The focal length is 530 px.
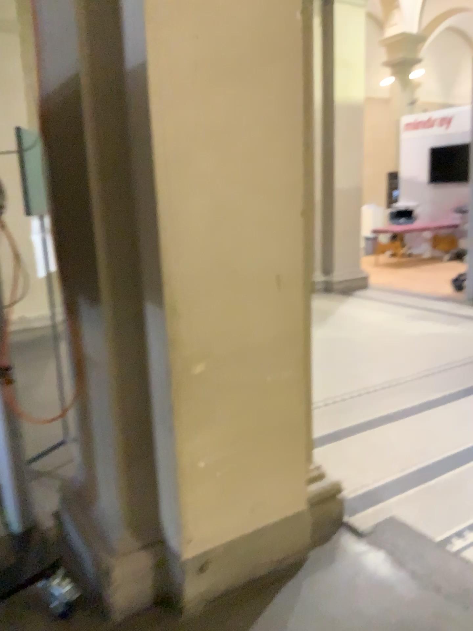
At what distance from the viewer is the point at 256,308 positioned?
1.90m

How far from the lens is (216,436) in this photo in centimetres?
189

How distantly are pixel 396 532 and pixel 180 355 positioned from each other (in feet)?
4.27

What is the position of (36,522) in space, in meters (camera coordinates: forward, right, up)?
(2.10, -0.78, -0.84)

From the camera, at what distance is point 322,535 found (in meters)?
2.27

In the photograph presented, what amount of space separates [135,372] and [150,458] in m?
0.35

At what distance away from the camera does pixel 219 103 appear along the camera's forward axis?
1688 mm

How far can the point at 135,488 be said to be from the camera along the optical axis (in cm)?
200

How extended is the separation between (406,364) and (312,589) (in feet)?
9.13

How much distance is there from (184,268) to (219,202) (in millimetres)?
248

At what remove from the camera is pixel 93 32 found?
1.66 meters

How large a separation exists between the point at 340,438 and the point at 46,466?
1.66m

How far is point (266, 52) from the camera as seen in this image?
1.73m

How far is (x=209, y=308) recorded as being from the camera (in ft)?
5.89

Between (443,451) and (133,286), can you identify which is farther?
(443,451)

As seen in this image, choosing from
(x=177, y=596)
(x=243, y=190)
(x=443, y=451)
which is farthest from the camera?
(x=443, y=451)

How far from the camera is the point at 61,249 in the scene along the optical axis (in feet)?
7.01

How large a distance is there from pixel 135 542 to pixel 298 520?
2.11 feet

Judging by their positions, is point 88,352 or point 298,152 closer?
point 298,152

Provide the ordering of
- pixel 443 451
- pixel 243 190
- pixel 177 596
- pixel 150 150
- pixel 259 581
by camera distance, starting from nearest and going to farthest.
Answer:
pixel 150 150, pixel 243 190, pixel 177 596, pixel 259 581, pixel 443 451

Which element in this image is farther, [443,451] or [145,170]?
[443,451]

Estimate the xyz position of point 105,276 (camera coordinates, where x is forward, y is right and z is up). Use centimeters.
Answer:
(180, -44, 11)

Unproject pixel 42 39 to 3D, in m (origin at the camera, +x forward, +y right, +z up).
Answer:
(1.90, -0.69, 0.96)
